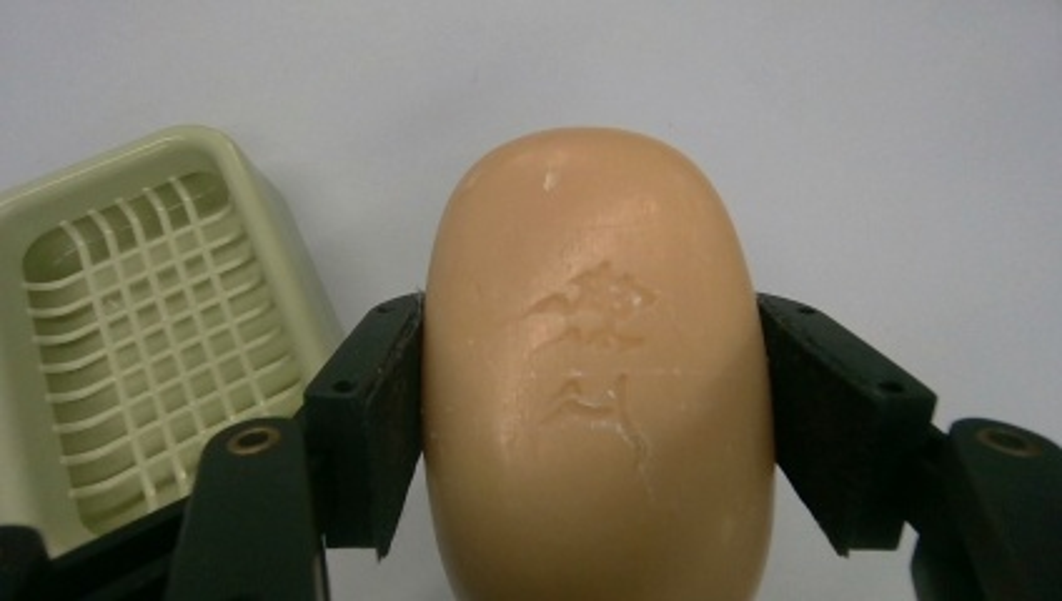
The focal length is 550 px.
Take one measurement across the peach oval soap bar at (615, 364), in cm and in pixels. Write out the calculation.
Physical size ≈ 5.2 cm
Edges: (424, 364), (765, 364)
Size in pixels = 765 - 424 = 341 px
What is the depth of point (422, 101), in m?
0.217
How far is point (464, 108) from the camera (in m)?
0.216
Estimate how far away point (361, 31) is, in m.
0.231
